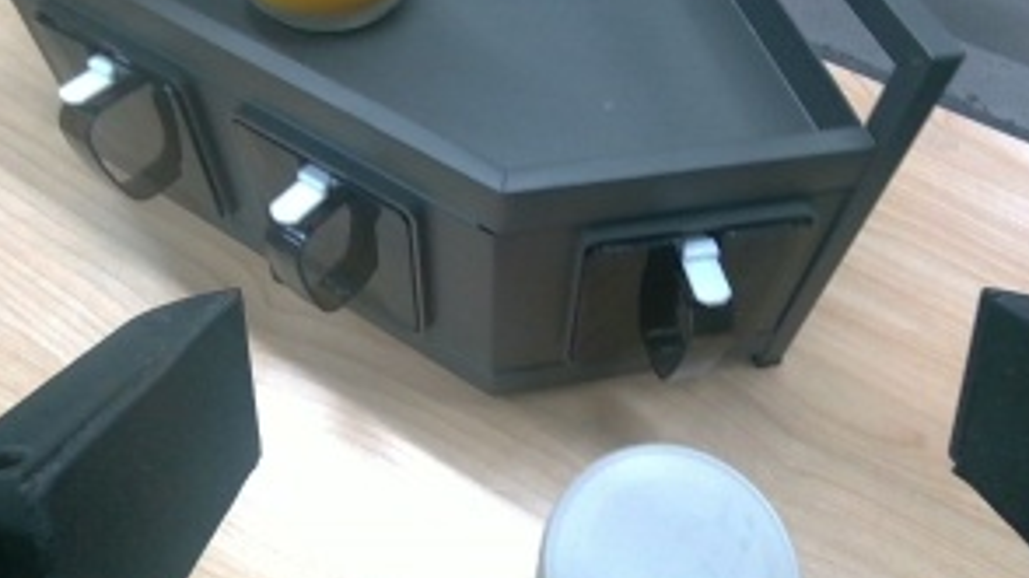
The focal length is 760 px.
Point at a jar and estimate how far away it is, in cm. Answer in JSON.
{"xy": [666, 569], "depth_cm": 15.4}
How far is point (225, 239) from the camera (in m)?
0.36
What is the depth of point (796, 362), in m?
0.34
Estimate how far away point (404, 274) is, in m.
0.27
